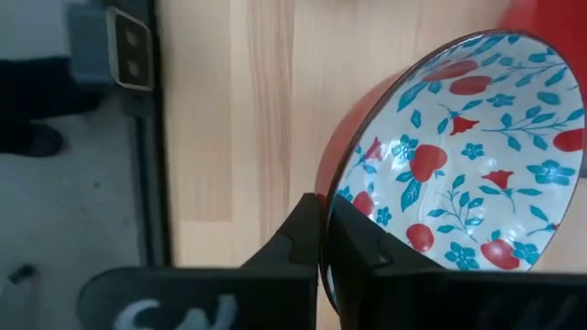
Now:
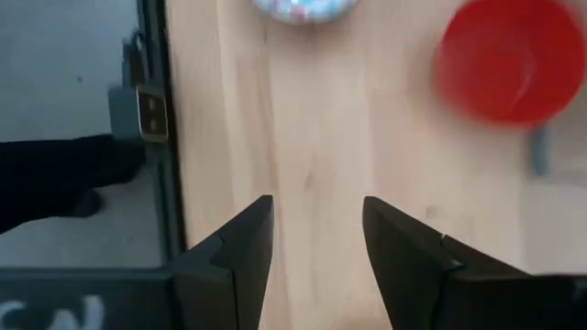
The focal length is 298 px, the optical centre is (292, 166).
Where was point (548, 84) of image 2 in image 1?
out of view
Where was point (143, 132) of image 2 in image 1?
[118, 77]
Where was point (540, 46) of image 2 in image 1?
out of view
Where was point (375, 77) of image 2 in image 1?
[424, 38]
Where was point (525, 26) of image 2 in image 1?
out of view
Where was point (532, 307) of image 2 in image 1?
on the gripper
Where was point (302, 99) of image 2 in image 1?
[330, 55]
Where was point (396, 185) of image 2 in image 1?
hidden
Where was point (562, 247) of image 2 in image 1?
[582, 253]
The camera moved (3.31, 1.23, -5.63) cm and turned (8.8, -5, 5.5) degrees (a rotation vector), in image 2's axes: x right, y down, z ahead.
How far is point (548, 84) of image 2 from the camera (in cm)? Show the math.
Same point in image 1: out of view, so can't triangulate
Estimated depth ~ 26.4 cm
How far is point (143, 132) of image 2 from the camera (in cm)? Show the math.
Same point in image 1: (118, 77)
Lens distortion: small
With the camera's turn undone = (118, 77) rotated by (-8.8, 5, -5.5) degrees = (151, 142)
Shift in y = 142 - 132 = 10 px
Pixels from centre = 142 - 166 = -24 px
Depth = (focal length * move down - pixels from centre * move ahead) / shift = (298 * 1.23 - (-24) * (-5.63)) / 10 = (366.54 - 135.12) / 10 = 231.42 / 10 = 23.1 cm
